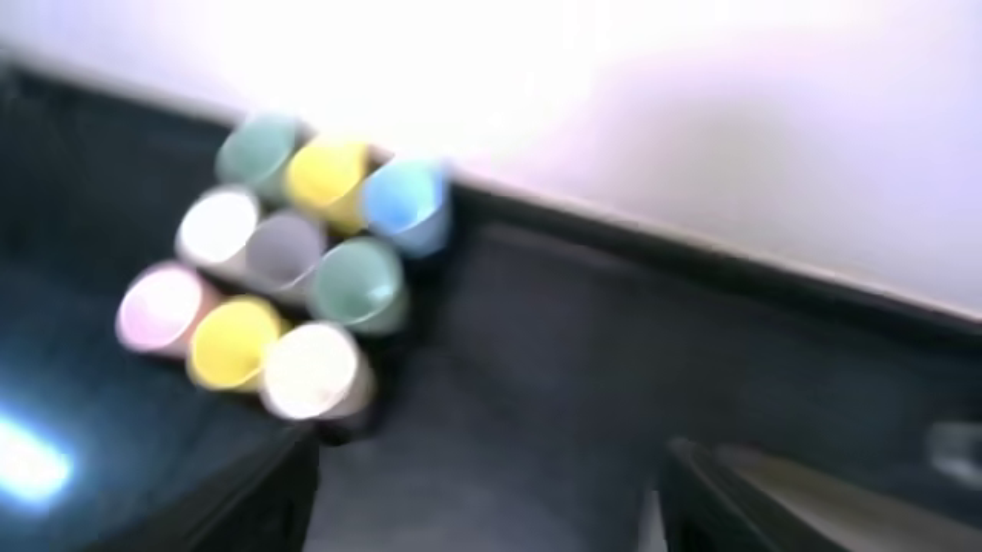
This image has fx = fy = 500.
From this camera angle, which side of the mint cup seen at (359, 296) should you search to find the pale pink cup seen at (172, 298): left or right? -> left
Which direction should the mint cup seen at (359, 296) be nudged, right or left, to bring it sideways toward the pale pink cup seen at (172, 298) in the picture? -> left
